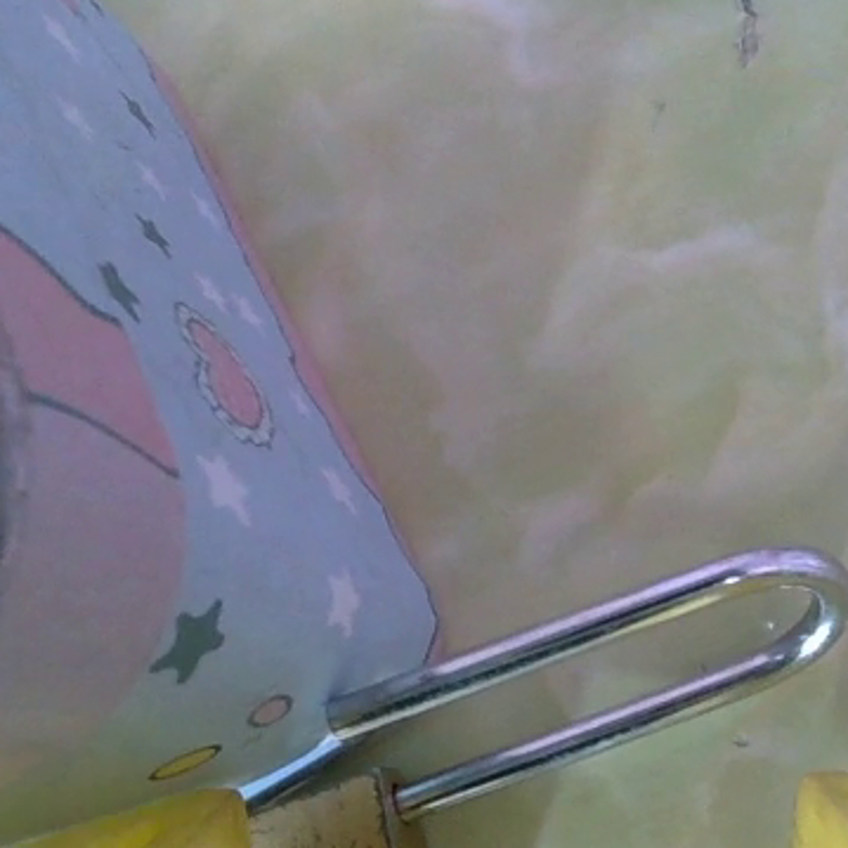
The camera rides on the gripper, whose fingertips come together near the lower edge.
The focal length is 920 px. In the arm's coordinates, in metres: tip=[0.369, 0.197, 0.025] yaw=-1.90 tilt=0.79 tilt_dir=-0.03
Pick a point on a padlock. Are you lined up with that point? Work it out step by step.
Padlock: at (650, 660)
Where the gripper would land, going straight down: (555, 818)
Gap right in the picture: about 0.012 m
Gap up in the picture: about 0.018 m
Picture right, in the arm's axes = (cos(yaw), sin(yaw)) = (cos(-1.90), sin(-1.90)) = (-0.323, -0.946)
Picture up, in the arm's axes = (-sin(yaw), cos(yaw)) = (0.946, -0.323)
Move = gap right * picture right + gap up * picture up = 0.012 * (-0.323, -0.946) + 0.018 * (0.946, -0.323) = (0.013, -0.017) m
Goal = tip + move = (0.369, 0.197) + (0.013, -0.017) = (0.382, 0.180) m
Distance to move = sqrt(0.013^2 + (-0.017)^2) = 0.021 m
Lined up (within 0.02 m)? 0.021 >= 0.02, so no
